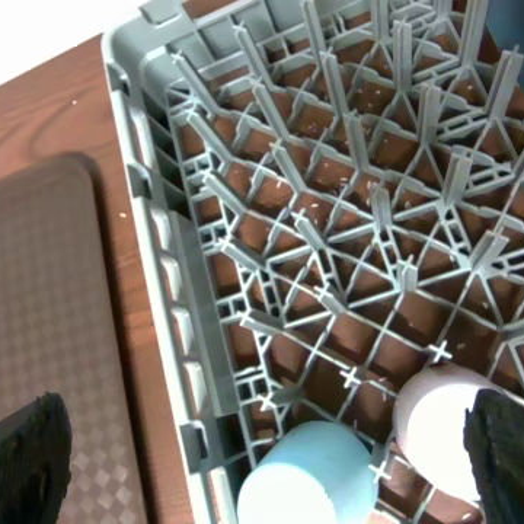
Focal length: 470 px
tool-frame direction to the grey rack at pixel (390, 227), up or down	down
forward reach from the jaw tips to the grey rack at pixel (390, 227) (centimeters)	27
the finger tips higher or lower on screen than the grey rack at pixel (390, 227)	lower
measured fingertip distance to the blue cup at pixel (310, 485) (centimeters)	19
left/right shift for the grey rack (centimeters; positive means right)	10
